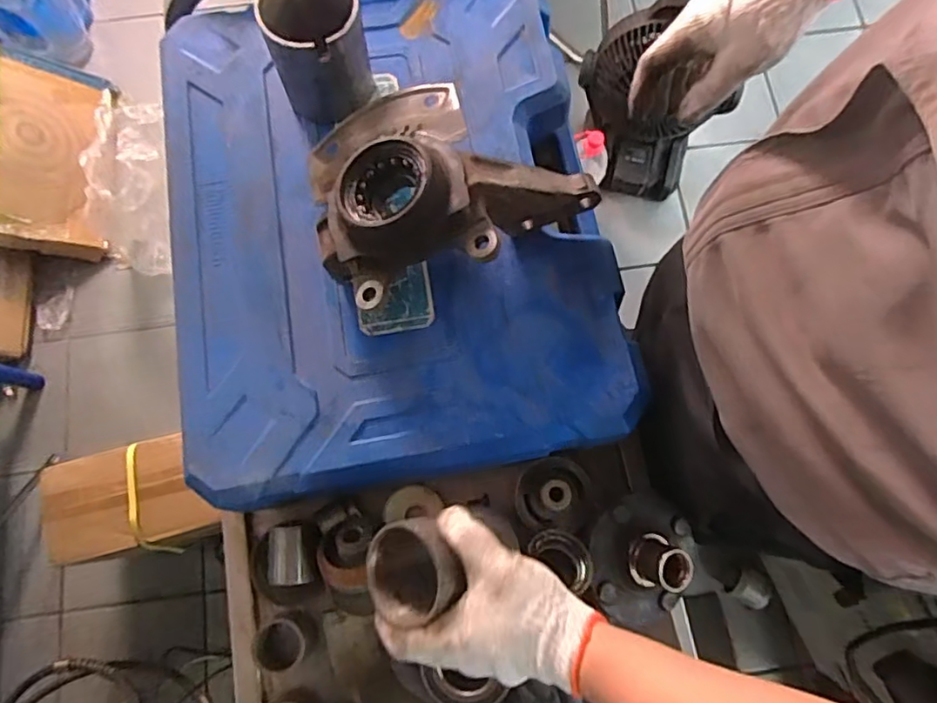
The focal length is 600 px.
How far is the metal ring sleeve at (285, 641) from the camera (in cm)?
56.1
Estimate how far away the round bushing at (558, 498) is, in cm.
55.9
